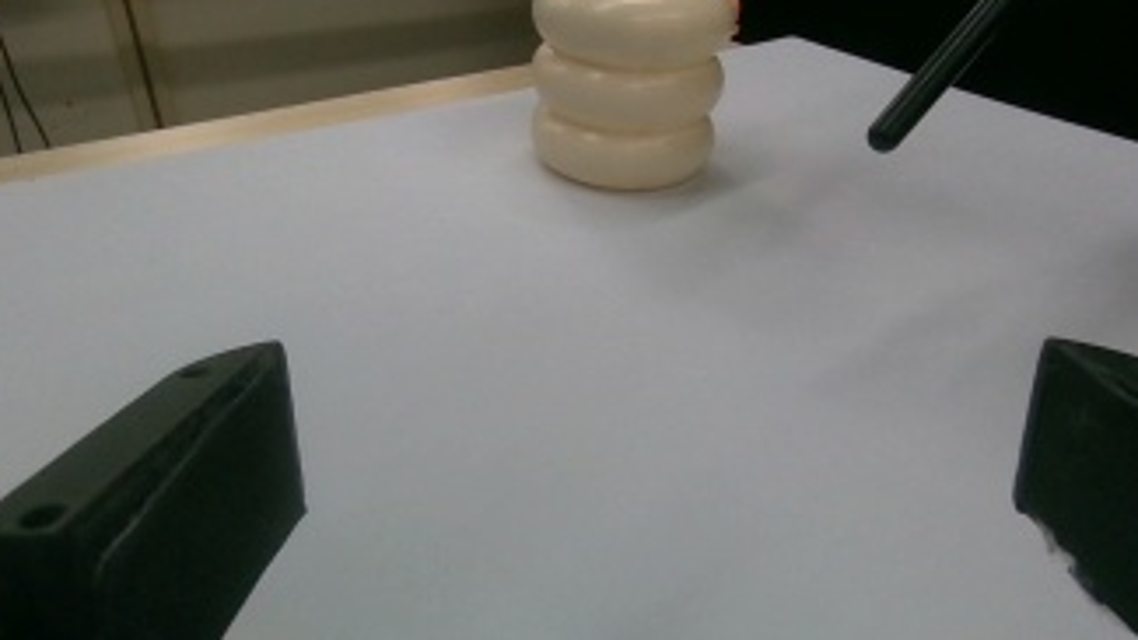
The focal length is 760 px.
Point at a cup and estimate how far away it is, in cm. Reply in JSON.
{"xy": [635, 26], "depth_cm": 35.5}
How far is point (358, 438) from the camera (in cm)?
24.6
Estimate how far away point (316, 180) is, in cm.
39.9
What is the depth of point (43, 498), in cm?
5.9
